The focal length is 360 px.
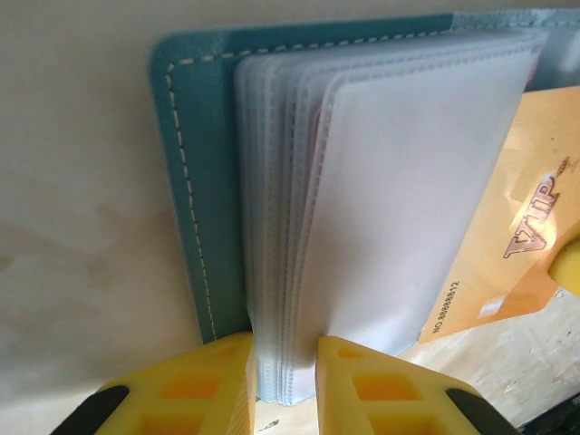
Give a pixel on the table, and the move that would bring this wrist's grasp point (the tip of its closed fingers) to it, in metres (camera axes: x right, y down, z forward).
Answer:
[72, 235], offset (-0.039, -0.032, -0.030)

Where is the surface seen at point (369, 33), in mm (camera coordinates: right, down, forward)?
(17, -36, 69)

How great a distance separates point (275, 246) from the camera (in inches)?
2.80

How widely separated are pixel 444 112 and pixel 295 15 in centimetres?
3.2

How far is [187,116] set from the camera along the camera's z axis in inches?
2.38

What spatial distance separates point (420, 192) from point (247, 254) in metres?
0.039

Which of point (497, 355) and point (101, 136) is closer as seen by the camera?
point (101, 136)

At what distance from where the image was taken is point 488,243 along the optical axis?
98 millimetres

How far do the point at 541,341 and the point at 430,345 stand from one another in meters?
0.129

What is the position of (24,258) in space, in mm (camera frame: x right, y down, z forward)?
(-46, 7, 63)

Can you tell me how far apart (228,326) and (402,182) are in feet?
0.177

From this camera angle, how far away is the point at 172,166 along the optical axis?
6.5 cm

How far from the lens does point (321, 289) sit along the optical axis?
7.8cm

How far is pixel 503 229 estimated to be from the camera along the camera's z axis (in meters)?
0.096

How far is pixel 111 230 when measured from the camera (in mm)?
67

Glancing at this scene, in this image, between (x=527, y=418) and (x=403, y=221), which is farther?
(x=527, y=418)

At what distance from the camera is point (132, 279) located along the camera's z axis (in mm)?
74

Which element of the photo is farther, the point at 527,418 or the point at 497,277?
the point at 527,418
